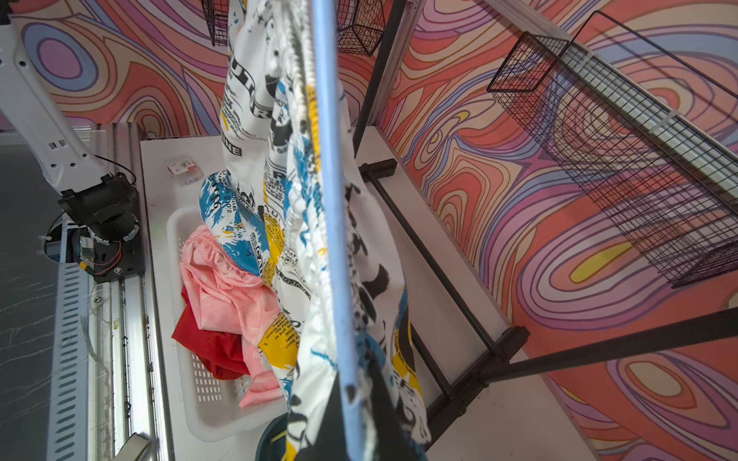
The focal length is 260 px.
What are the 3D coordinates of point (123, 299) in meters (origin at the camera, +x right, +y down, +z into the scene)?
(-0.435, 0.113, 0.442)

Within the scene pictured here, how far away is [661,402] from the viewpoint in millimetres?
501

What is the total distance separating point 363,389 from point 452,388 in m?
0.540

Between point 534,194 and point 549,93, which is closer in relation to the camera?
point 549,93

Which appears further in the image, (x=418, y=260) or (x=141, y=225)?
(x=418, y=260)

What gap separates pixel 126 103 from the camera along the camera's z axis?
598mm

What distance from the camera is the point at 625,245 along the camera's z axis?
50.3cm

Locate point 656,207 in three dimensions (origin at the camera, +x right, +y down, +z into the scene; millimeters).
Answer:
(477, -35, 460)

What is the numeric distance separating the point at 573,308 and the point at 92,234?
0.976 m

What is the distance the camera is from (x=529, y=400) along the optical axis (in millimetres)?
590

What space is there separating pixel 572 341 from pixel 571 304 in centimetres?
8.1

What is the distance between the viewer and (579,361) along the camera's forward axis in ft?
1.246

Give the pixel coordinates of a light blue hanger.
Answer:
(331,198)

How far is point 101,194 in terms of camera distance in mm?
398

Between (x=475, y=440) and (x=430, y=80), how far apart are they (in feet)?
2.705

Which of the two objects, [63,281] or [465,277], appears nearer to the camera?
[63,281]

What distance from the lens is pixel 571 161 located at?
542mm

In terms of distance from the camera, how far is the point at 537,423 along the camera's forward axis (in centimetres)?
57.0
